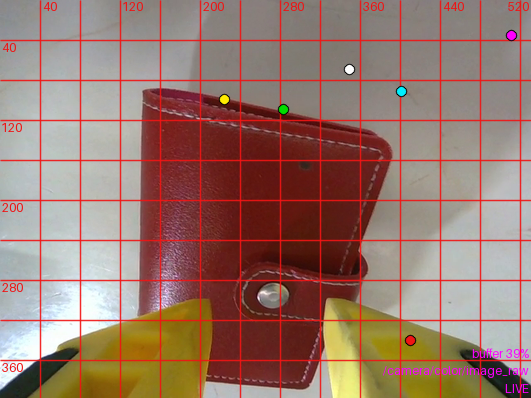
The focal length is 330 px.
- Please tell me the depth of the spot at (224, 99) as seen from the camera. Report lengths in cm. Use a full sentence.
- Looking through the camera, the spot at (224, 99) is about 10.3 cm away.
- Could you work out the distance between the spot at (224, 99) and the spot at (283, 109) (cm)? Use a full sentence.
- The spot at (224, 99) and the spot at (283, 109) are 1.9 cm apart.
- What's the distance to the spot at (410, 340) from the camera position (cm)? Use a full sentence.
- The range from the camera to the spot at (410, 340) is 7.0 cm.
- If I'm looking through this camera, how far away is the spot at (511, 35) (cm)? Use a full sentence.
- The spot at (511, 35) lies at roughly 8.8 cm from the camera.
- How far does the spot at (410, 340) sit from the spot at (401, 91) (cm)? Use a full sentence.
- Measured in 3D, the distance from the spot at (401, 91) to the spot at (410, 340) is 6.9 cm.
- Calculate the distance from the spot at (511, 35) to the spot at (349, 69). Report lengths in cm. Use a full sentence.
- The vector from the spot at (511, 35) to the spot at (349, 69) has a length of 4.3 cm.
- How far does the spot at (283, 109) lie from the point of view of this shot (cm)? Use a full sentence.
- Measured from the camera, the spot at (283, 109) is 10.5 cm away.
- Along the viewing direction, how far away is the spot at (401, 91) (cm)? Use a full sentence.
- Seen from the camera, the spot at (401, 91) lies at a depth of 9.7 cm.
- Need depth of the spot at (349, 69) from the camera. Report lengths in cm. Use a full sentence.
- From the look of it, the spot at (349, 69) is 9.7 cm from the camera.
